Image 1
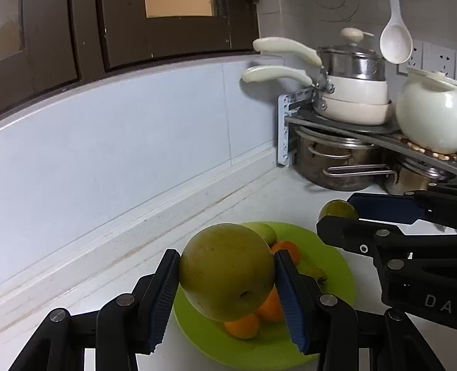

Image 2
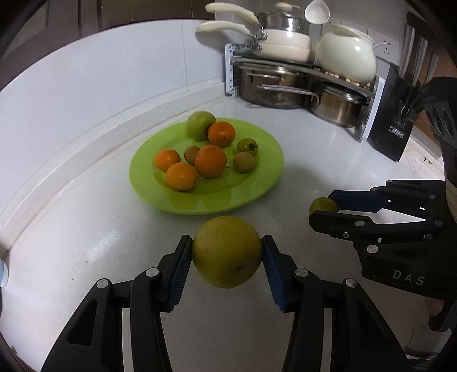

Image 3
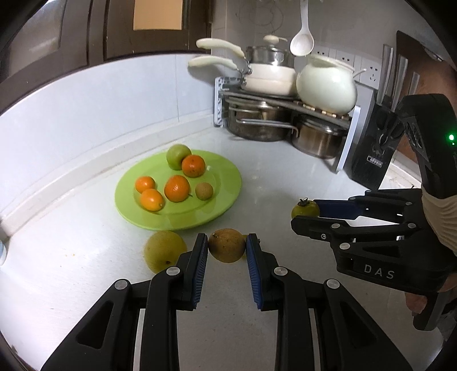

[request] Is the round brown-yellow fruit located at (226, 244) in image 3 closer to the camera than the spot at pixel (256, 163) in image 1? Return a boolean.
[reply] True
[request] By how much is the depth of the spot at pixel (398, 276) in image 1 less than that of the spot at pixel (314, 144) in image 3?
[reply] 34.1 cm
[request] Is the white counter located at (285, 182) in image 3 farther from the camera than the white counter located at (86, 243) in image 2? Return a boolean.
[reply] True
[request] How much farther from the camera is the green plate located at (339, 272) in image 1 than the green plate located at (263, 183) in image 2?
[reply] 6.5 cm
